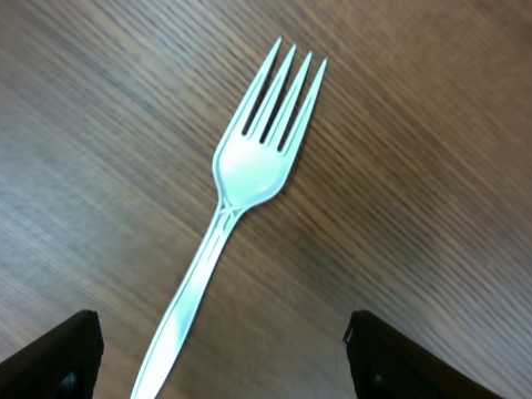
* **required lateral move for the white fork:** right
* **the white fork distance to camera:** 13 cm
